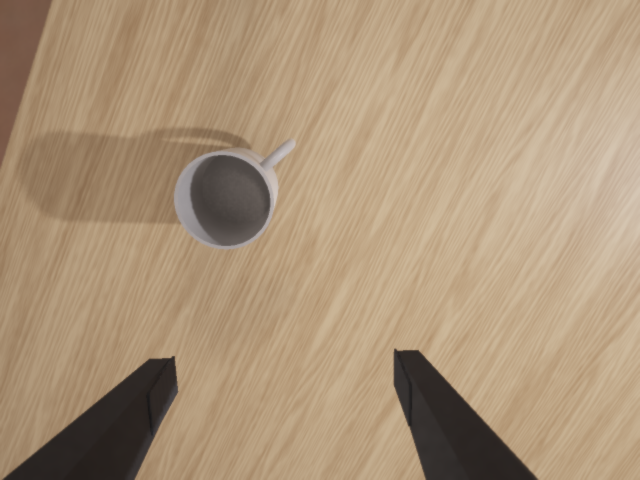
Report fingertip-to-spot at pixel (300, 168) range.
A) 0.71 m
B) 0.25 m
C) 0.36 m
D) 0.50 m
C

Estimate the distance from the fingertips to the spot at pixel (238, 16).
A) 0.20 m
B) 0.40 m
B

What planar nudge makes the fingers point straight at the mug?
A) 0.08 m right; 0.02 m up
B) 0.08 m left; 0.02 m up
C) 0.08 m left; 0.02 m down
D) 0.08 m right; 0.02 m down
B

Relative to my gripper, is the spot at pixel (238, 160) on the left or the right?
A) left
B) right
A

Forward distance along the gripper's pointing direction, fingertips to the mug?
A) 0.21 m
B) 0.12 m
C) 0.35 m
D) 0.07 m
C

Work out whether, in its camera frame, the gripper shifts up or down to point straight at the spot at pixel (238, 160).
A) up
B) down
A

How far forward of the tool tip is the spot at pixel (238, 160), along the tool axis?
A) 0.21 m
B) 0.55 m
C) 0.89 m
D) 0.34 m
D

